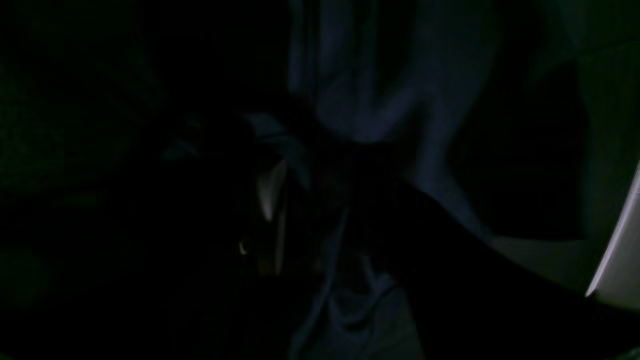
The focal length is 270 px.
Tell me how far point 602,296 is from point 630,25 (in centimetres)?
63.7

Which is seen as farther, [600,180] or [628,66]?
[600,180]

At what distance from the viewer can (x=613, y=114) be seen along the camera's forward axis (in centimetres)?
28.3

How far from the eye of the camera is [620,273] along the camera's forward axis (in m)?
0.540

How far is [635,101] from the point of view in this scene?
0.303m

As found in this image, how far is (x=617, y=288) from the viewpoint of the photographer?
55.1 cm

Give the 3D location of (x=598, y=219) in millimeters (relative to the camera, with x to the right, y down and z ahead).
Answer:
(433, 61, 422)

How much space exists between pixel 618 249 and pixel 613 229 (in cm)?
7.9

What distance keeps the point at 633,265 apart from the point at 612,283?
0.060m

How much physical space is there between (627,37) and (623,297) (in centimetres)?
61.8

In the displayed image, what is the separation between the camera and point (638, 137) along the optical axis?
35.7 cm

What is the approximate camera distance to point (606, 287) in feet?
1.857

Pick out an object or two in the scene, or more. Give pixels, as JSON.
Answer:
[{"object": "t-shirt", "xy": [380, 100]}]

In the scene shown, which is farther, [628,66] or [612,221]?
[612,221]

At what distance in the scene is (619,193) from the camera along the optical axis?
0.422m

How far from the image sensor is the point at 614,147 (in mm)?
328

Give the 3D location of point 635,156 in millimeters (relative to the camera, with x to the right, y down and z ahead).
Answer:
(449, -35, 383)
